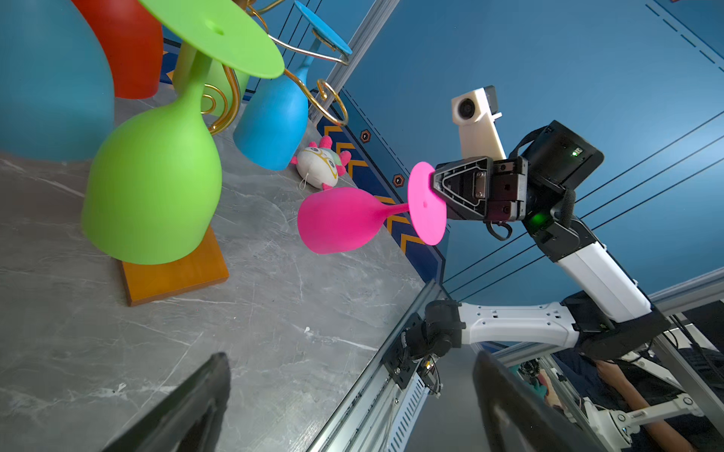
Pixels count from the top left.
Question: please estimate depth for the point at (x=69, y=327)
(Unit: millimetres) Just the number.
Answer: 275

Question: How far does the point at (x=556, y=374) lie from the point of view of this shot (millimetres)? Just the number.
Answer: 1064

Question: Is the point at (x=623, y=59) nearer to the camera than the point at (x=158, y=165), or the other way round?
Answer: point at (x=158, y=165)

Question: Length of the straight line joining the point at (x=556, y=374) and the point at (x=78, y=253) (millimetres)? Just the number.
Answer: 1517

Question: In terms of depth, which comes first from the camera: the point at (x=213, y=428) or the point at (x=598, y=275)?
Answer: point at (x=213, y=428)

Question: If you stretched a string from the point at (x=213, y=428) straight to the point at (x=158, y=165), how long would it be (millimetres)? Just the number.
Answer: 143

